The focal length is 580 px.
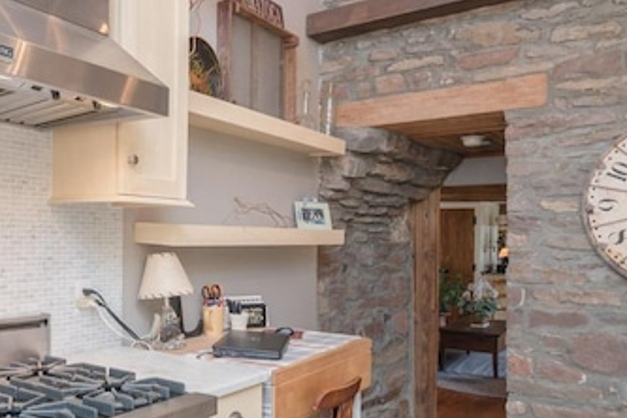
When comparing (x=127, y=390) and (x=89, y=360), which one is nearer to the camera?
(x=127, y=390)

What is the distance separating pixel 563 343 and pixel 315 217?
135 cm

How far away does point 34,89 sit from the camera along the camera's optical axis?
4.22 ft

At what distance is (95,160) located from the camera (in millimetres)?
1744

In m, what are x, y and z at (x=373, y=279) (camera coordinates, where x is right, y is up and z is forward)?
(0.38, -0.49, 4.16)

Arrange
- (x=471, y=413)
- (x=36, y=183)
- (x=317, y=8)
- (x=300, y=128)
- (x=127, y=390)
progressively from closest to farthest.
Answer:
1. (x=127, y=390)
2. (x=36, y=183)
3. (x=300, y=128)
4. (x=317, y=8)
5. (x=471, y=413)

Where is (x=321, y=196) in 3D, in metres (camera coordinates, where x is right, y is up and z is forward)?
(0.02, 0.08, 3.61)

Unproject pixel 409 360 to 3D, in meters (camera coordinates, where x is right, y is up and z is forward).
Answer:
(0.68, -1.14, 4.57)

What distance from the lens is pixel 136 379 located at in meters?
1.63

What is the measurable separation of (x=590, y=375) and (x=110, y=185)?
7.89 ft

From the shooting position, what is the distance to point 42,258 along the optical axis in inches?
71.9

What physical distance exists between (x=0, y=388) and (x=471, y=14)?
9.53 ft

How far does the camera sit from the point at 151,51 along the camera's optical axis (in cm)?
179

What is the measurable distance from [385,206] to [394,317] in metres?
0.83

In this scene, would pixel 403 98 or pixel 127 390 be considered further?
pixel 403 98

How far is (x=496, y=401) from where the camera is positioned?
560 cm

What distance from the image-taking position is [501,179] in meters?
5.66

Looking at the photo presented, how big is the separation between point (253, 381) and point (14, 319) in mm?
784

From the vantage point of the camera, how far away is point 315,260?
3576mm

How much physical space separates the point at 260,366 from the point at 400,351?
2701 millimetres

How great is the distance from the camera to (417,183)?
436 centimetres

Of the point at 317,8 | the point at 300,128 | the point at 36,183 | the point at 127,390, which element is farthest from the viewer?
the point at 317,8
